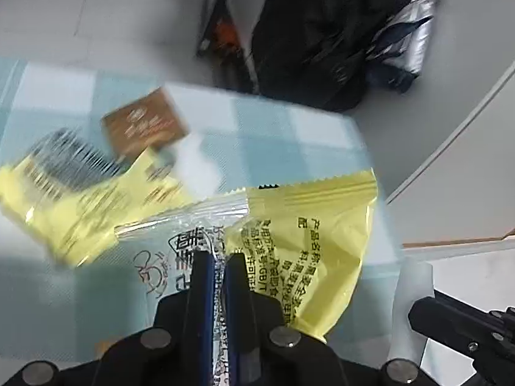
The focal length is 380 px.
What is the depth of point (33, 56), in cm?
96.2
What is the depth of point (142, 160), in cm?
26.5
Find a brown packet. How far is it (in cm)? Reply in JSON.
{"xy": [143, 124], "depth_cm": 31.8}
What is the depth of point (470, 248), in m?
0.98
